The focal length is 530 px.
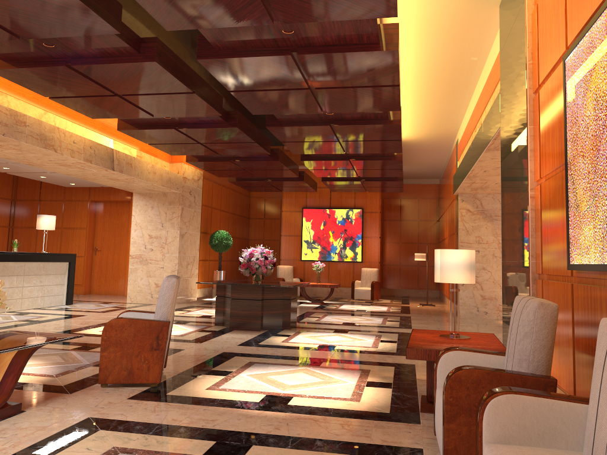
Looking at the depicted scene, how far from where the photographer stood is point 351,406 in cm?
418

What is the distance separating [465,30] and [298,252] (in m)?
11.2

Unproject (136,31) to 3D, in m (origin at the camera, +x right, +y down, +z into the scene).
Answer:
(-2.26, -2.37, 7.10)

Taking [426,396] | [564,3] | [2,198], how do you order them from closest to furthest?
[564,3], [426,396], [2,198]

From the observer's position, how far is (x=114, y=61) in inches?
232

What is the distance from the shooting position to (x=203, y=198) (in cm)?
1530

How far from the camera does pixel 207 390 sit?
4537 mm

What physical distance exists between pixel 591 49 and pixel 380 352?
4.64m

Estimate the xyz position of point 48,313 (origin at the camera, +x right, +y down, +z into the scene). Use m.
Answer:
(-4.85, 2.04, 9.97)

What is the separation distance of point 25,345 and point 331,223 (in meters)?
13.6

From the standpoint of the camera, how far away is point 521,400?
230 cm

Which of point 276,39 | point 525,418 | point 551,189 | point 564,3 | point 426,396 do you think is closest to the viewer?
point 525,418

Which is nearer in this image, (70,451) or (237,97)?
(70,451)

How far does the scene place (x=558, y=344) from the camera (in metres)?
3.85

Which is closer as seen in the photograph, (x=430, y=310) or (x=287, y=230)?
(x=430, y=310)

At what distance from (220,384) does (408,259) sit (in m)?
14.5

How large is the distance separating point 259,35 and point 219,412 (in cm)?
353

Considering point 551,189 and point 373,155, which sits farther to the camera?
point 373,155

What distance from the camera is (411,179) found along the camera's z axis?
18906 mm

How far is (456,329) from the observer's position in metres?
9.41

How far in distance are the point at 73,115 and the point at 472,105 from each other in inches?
281

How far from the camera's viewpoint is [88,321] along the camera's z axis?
9000 mm

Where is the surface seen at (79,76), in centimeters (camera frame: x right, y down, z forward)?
(-271, -158, 634)
